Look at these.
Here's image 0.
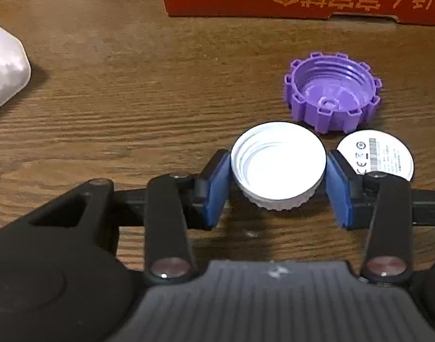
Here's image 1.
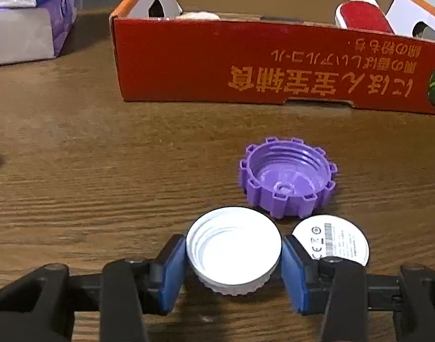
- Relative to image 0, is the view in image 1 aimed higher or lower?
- Higher
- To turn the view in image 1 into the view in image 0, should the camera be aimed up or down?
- Down
